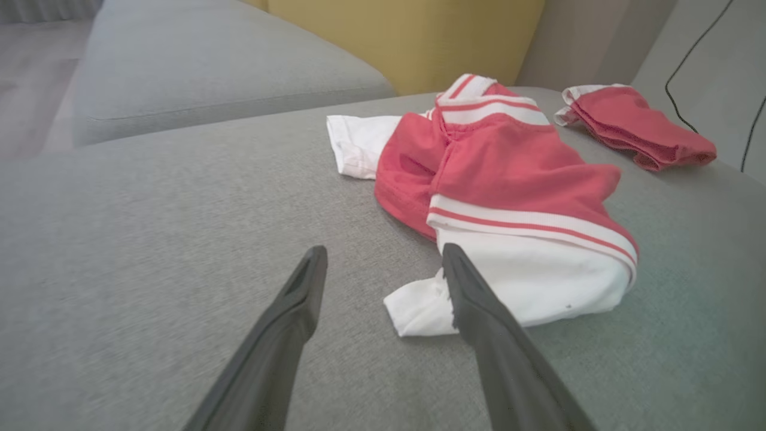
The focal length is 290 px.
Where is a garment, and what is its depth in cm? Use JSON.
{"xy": [485, 183], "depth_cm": 16.6}
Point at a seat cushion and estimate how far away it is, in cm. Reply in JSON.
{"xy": [163, 223], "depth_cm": 18.5}
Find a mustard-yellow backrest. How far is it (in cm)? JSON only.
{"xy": [426, 41], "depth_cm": 56.6}
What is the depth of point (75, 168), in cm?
22.3
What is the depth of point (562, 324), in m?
0.165
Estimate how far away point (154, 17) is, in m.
0.767
